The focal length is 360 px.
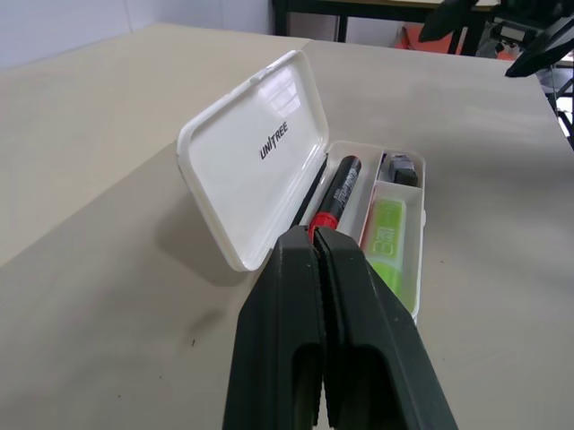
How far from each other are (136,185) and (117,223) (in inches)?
1.93

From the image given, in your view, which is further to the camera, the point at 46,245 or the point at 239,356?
the point at 46,245

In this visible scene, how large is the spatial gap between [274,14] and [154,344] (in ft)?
3.701

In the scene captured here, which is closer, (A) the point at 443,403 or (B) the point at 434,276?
(A) the point at 443,403

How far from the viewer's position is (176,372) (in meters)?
0.152

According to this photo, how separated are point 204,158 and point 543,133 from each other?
0.364 m

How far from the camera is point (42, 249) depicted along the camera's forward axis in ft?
0.680

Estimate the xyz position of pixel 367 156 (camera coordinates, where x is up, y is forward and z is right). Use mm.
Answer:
(50, 291, 67)

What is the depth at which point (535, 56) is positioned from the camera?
251 mm

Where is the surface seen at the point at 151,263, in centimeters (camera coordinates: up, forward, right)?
(-2.7, 20.2, -7.7)

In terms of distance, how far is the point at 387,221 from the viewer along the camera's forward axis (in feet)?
0.733

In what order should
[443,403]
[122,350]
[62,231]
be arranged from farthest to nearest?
1. [62,231]
2. [122,350]
3. [443,403]

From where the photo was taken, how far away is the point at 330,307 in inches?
2.55

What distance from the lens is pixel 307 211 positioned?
0.230 metres

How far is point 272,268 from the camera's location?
2.94 inches

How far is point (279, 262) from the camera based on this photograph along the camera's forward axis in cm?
7.4

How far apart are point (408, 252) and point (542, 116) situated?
1.026ft

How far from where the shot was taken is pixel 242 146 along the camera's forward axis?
18.3 cm

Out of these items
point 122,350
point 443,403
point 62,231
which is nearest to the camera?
point 443,403

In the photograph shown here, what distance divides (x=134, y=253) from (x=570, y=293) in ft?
0.830

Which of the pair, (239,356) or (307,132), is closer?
(239,356)

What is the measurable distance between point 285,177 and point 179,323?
10.4 centimetres

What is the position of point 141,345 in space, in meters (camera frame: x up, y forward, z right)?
(-0.059, 0.161, -0.066)
